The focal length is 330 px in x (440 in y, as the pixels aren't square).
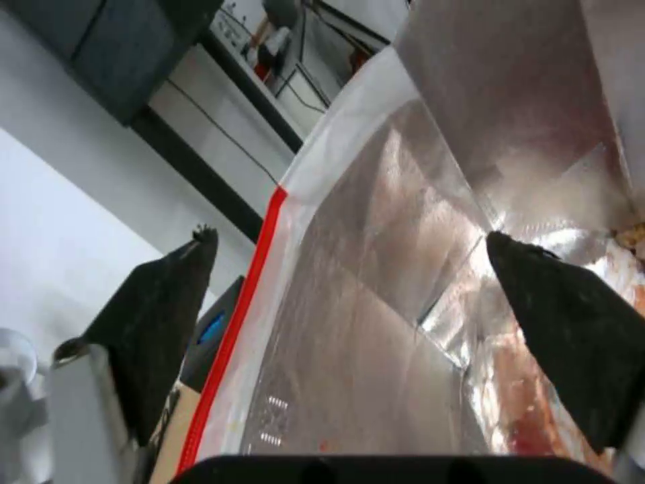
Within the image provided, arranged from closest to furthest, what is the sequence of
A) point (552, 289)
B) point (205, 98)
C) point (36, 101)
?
1. point (552, 289)
2. point (36, 101)
3. point (205, 98)

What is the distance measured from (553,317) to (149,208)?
0.82 meters

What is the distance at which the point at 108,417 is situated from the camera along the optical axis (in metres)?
0.06

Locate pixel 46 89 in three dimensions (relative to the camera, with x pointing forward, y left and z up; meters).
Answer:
(0.672, 0.571, 0.237)

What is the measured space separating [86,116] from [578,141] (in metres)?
0.87

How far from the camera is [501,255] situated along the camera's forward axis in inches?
4.27

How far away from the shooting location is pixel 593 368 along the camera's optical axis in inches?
2.95

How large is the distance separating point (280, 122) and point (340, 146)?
120.2 cm

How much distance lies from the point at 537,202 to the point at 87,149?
810 millimetres

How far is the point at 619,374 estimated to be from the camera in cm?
6.9

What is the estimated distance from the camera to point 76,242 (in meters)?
0.70

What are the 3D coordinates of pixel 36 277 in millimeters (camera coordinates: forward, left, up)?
(747, 656, -60)

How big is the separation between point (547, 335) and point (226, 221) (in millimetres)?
925

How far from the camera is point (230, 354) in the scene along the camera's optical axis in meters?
0.17

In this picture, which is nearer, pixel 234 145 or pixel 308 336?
pixel 308 336

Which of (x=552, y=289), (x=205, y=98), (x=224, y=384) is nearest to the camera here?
(x=552, y=289)

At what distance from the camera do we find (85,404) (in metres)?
0.06

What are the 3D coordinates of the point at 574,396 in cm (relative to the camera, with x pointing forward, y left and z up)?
(8.1, -6.3, -2.9)

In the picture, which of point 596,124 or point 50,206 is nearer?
point 596,124

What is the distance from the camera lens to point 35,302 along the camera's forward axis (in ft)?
2.58

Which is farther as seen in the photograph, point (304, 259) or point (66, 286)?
point (66, 286)

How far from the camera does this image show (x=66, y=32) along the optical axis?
0.61 m

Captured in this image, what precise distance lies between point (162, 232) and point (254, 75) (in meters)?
0.72
